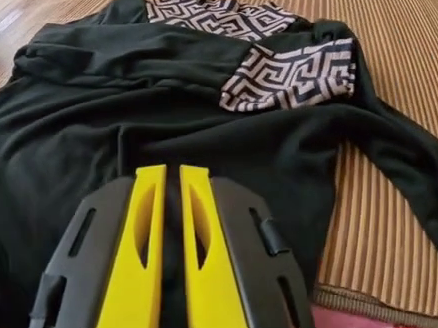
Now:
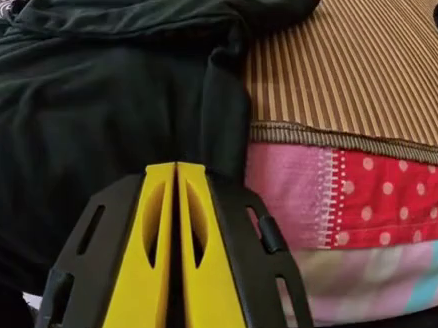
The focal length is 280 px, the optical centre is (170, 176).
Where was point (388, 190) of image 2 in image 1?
out of view
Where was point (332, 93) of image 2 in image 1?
[411, 256]
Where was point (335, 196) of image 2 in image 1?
out of view
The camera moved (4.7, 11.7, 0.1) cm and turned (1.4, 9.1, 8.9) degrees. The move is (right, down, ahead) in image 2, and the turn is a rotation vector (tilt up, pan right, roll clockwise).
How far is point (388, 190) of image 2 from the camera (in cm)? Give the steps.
Same point in image 1: out of view, so can't triangulate
Estimated depth ≈ 17.5 cm
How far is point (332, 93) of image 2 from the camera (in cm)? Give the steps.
Same point in image 1: (411, 256)
Lens distortion: too large to triangulate
Estimated depth ≈ 21.7 cm
